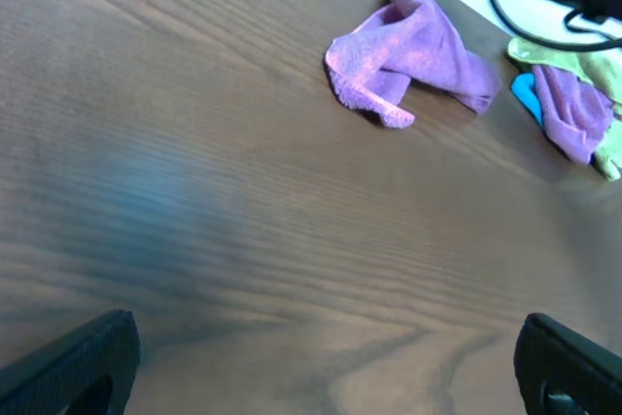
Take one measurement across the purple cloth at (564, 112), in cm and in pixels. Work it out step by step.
Physical size ≈ 11.8 cm
Opposite edges: (537, 94), (603, 137)
Size in the image = √((603 - 537)² + (137 - 94)²) = 79 px
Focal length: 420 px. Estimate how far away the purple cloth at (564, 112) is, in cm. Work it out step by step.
Depth = focal length × physical size / size in the image = 420 × 11.8 / 79 = 62.7 cm
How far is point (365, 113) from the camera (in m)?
0.36
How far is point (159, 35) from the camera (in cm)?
26.6
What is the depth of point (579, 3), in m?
0.34
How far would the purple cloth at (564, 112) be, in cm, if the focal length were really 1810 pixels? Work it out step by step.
Depth = focal length × physical size / size in the image = 1810 × 11.8 / 79 = 270.4 cm
